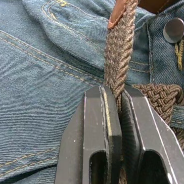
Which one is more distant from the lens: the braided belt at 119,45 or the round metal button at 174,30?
The round metal button.
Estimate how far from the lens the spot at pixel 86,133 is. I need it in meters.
Roughly 0.063 meters.
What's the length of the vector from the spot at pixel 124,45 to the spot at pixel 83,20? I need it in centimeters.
Roughly 13.1 centimeters.
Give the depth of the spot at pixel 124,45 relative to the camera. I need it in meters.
Roughly 0.085 meters.
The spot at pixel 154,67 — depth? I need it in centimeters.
Roughly 13.5 centimeters.
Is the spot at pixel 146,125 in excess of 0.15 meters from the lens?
No.
